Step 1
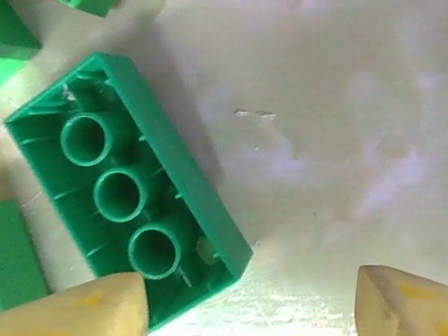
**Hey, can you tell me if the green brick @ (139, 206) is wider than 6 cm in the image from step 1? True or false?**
false

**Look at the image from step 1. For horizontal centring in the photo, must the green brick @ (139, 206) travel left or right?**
right

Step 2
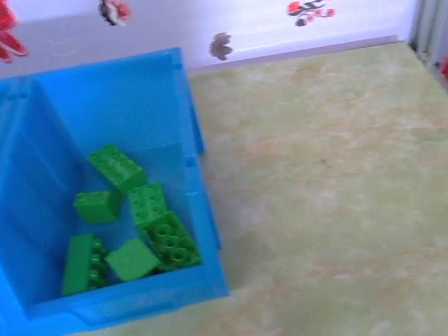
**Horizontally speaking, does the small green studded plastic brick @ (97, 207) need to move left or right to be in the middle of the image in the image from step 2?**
right

